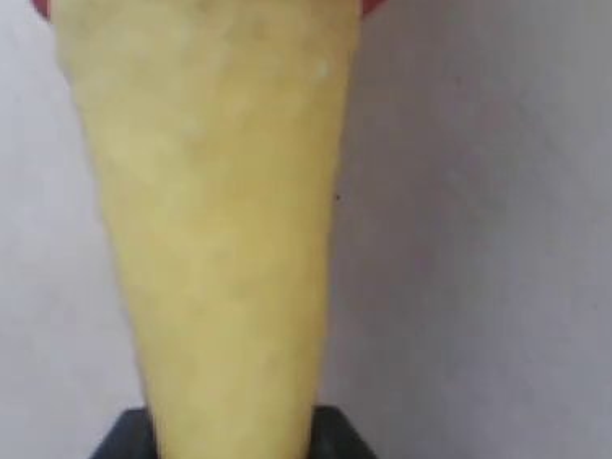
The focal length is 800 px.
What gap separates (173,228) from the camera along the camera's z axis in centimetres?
8.5

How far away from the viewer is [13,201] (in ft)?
0.570

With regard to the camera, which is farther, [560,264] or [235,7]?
[560,264]

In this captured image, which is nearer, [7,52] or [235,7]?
[235,7]

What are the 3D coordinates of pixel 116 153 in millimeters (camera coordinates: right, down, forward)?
(-20, -8, 85)

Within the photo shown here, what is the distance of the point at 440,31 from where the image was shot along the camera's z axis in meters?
0.186

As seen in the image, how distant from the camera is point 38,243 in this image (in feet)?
0.569

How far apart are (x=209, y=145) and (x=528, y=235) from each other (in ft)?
0.383

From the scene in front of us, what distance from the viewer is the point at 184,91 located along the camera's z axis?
3.21 inches

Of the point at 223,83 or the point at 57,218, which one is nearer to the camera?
the point at 223,83

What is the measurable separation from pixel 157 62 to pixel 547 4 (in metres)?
0.132

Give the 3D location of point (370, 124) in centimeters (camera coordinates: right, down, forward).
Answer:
(1.4, -2.3, 18.2)

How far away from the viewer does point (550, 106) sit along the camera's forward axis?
18.7 centimetres

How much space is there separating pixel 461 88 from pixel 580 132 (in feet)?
0.092

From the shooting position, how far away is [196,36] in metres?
0.080

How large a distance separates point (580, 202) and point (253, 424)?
119 mm

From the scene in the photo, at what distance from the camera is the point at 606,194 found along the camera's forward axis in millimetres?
186

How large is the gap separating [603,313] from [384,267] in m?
0.048

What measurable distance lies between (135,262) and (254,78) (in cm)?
2.4

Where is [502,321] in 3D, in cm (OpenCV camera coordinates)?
(4.3, 2.0, 18.1)

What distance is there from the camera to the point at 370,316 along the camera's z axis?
0.179 meters
